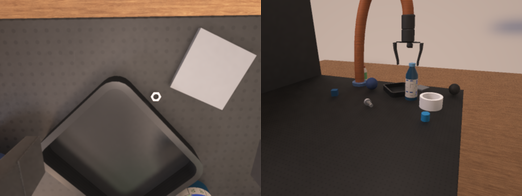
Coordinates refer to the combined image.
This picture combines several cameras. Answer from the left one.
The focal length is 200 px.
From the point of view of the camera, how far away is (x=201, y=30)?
0.197m

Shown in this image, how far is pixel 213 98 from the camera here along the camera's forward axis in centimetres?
22.0

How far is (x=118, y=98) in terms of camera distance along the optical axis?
0.731 ft

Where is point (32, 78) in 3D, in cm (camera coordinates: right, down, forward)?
(-10.8, -2.2, 21.8)

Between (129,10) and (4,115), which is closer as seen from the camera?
(4,115)

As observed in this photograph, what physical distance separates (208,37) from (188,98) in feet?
0.223

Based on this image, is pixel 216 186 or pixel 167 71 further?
pixel 216 186

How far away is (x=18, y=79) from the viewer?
0.218 m

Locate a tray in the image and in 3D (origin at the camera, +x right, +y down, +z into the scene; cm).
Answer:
[119,147], at (-1.4, 6.0, 24.2)

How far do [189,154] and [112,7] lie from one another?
0.860 m

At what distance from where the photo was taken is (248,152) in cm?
25.0

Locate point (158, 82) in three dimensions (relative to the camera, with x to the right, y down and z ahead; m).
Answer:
(0.031, -0.017, 0.221)

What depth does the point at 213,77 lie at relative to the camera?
0.212m

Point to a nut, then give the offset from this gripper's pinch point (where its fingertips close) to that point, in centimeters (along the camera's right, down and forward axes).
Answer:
[156,98], offset (2.0, -2.8, 12.5)

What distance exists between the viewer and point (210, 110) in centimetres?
23.1

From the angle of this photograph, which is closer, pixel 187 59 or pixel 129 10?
pixel 187 59

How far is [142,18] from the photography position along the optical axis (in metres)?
0.200

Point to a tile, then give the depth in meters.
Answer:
(211, 69), 0.209 meters

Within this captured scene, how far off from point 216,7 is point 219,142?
0.873 meters

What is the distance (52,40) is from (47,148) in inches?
4.88
